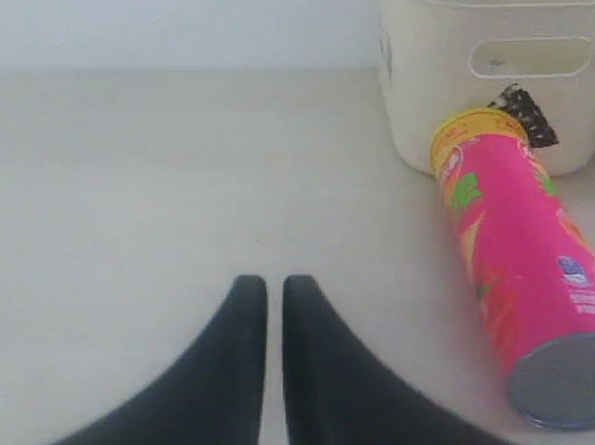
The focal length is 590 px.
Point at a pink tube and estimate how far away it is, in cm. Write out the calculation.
Position in the image: (524, 267)
Edge pixels: (480, 302), (584, 242)
Size in the image = √((584 - 480)² + (302 - 242)²) = 120 px
Real size ≈ 6.1 cm
Depth = focal length × real size / size in the image = 590 × 6.1 / 120 = 30.0 cm
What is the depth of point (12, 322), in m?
0.374
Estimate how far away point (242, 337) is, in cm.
8.6
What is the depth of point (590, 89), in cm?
41.7
